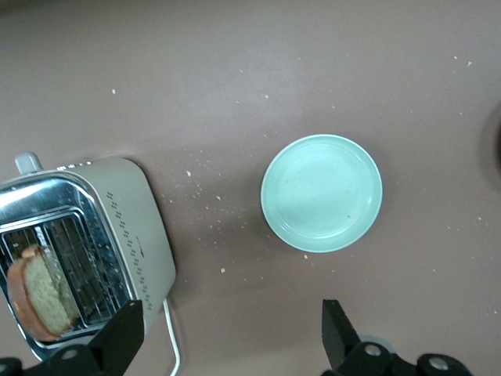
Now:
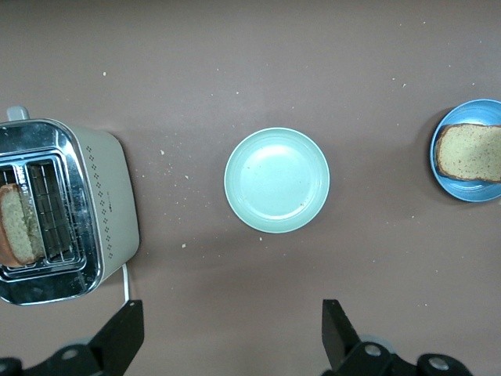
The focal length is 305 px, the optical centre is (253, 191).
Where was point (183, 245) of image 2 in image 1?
[222, 270]
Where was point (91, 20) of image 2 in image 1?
[91, 30]
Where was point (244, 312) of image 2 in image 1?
[293, 332]
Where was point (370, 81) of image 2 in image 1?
[426, 64]
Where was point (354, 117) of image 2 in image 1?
[406, 111]
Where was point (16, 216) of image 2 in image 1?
[44, 285]
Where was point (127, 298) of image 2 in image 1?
[170, 327]
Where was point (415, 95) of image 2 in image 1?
[483, 74]
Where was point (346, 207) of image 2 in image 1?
[400, 214]
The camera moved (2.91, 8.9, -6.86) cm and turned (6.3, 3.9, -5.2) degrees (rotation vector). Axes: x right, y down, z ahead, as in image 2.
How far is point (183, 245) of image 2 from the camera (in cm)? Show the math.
Same point in image 1: (222, 270)
Lens distortion: small
With the camera's turn undone = (222, 270) rotated by (-6.3, -3.9, 5.2) degrees = (190, 304)
Shift in y = 304 - 245 = 59 px
Pixels from centre = 304 - 191 = 113 px
Depth = (focal length * move down - pixels from centre * move ahead) / shift = (305 * 8.9 - 113 * (-6.86)) / 59 = (2714.5 - (-775.18)) / 59 = 3489.68 / 59 = 59.1 cm
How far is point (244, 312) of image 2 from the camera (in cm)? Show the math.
Same point in image 1: (293, 332)
Lens distortion: small
With the camera's turn undone = (293, 332) rotated by (-6.3, -3.9, 5.2) degrees = (259, 376)
Shift in y = 376 - 312 = 64 px
Pixels from centre = 376 - 191 = 185 px
Depth = (focal length * move down - pixels from centre * move ahead) / shift = (305 * 8.9 - 185 * (-6.86)) / 64 = (2714.5 - (-1269.1)) / 64 = 3983.6 / 64 = 62.2 cm
